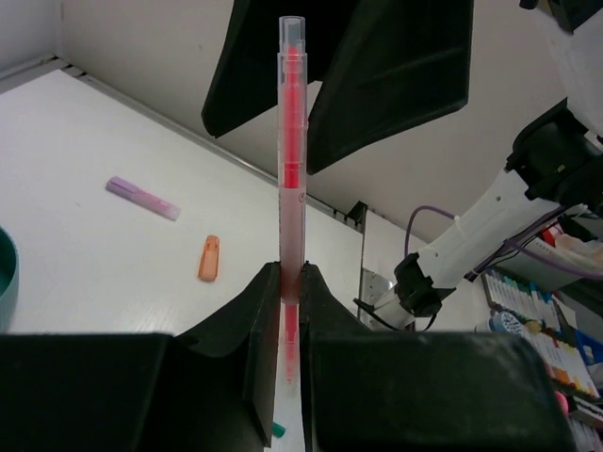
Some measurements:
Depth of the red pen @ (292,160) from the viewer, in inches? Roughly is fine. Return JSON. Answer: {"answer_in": 5}
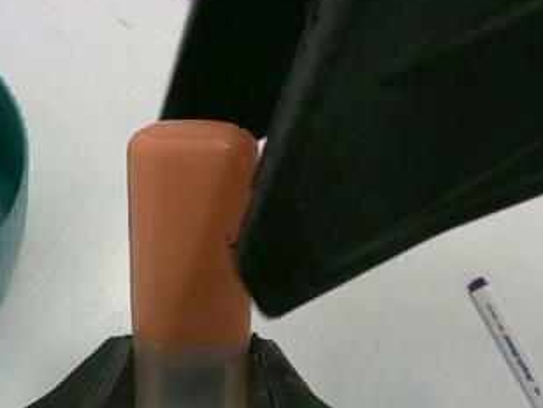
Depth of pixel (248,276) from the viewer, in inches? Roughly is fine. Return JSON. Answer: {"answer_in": 4}
